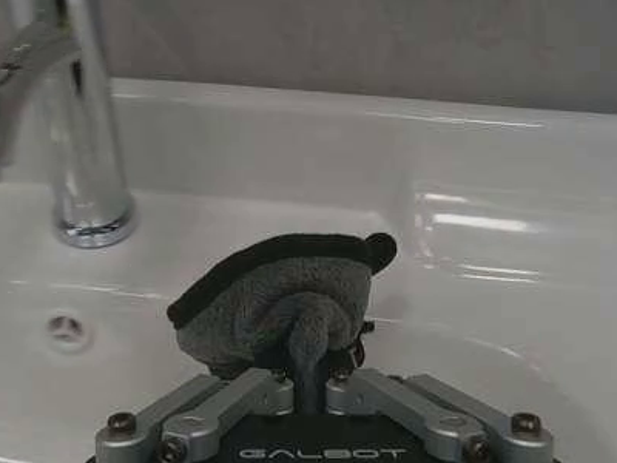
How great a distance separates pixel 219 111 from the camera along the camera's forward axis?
361 mm

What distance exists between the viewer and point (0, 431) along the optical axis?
34.6 cm

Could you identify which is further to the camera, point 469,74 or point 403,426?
point 469,74

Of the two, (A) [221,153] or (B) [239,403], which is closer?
(B) [239,403]

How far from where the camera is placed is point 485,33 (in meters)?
0.36

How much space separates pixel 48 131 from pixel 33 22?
63mm

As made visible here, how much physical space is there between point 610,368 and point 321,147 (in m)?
0.20

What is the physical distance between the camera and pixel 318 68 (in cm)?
37.5

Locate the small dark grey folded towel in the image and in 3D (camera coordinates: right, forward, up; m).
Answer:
(276, 300), at (-0.011, 0.200, -0.023)

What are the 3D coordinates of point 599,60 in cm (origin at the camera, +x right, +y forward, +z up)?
(17.7, 37.4, 10.5)

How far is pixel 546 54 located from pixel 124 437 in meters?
0.34

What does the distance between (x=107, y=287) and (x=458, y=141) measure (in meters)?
0.22

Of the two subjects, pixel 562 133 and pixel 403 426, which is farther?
pixel 562 133

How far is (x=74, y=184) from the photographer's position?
32.6 centimetres

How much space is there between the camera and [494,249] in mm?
365

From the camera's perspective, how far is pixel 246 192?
15.26 inches

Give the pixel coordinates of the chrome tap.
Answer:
[40, 34]

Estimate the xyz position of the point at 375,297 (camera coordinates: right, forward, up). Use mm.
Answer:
(37, 337, -36)

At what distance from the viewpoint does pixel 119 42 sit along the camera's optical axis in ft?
1.19
